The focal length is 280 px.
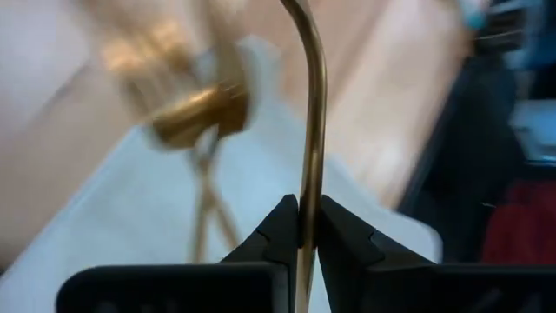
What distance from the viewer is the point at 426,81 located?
31.5 centimetres

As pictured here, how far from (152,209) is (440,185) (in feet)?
1.047

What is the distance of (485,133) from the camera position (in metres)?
0.382

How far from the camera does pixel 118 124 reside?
160 millimetres

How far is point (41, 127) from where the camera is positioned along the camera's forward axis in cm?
14.2

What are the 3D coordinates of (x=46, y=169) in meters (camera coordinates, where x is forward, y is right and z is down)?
(0.144, -0.121, 0.005)

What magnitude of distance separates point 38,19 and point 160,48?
2.23 inches

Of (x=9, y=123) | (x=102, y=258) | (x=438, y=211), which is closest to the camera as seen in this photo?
(x=9, y=123)

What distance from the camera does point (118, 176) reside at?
0.161m

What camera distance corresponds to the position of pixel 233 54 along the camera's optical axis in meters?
0.194

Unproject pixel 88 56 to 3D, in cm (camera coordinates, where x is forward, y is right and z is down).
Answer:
(15.1, -10.4, -5.6)

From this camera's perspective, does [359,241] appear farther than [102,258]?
No

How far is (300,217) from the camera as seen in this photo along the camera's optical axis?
91 millimetres

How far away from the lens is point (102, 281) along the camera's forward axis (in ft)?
0.115

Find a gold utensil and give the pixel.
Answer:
[310, 130]

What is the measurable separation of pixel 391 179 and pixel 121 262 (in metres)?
0.248

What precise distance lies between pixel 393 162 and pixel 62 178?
0.900 feet

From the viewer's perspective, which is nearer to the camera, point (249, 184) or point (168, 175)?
point (168, 175)
